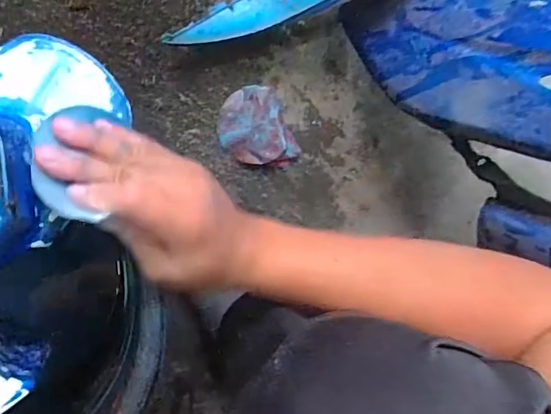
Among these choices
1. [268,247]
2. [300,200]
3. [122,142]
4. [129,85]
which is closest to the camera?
[122,142]

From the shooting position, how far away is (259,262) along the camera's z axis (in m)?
0.341

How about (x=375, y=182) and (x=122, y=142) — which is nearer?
(x=122, y=142)

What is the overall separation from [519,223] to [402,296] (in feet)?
0.629

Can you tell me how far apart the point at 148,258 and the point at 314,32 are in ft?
1.306

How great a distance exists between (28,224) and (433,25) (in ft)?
1.422

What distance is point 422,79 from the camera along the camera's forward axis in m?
0.509

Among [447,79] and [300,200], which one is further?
[300,200]

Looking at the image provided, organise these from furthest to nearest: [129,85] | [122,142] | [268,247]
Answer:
[129,85], [268,247], [122,142]

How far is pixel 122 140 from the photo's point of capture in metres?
0.286

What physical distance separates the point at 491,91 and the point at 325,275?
235 millimetres

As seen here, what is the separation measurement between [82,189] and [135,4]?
14.31 inches

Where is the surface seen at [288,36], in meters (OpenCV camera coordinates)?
(0.013, -0.207, 0.584)

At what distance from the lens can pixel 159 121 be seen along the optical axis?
0.569m

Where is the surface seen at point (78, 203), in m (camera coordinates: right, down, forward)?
(-0.113, -0.002, 0.260)

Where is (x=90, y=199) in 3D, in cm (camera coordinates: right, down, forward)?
(-10.7, -0.4, 26.1)

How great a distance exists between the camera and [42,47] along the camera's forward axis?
292 millimetres

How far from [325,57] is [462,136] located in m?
0.198

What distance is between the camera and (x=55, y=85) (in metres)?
0.279

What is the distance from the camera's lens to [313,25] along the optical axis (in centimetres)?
58.3

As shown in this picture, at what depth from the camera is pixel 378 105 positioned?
24.74 inches

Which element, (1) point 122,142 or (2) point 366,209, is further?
(2) point 366,209

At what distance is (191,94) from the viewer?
1.889 feet
